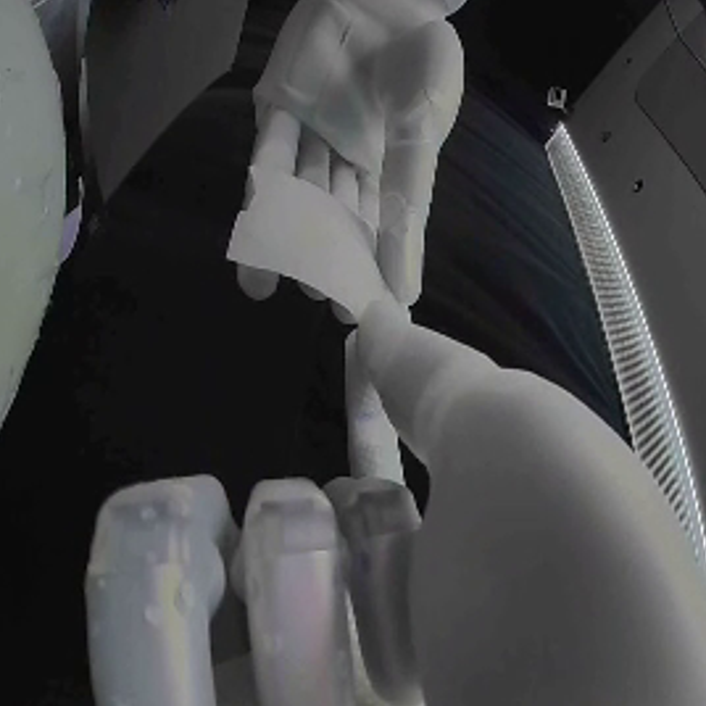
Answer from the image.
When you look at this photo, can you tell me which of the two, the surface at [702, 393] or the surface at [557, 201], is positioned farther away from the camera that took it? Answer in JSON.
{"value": "surface at [557, 201]"}
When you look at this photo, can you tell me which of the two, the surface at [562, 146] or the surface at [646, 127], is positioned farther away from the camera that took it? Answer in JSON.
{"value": "surface at [562, 146]"}
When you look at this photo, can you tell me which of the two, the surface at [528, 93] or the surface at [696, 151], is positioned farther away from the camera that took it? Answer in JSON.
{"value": "surface at [528, 93]"}
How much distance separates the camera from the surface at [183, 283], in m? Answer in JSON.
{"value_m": 0.68}
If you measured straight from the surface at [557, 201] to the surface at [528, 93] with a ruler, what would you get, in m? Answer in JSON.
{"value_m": 0.94}
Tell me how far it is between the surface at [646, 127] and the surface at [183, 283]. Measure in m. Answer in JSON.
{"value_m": 2.54}
